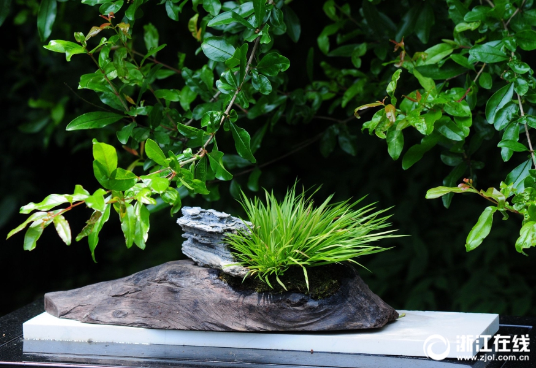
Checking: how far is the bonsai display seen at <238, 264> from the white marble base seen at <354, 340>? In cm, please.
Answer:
12.7
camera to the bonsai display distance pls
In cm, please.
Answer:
77.6
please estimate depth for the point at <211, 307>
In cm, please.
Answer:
77.9
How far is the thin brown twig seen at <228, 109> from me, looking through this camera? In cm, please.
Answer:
73.1
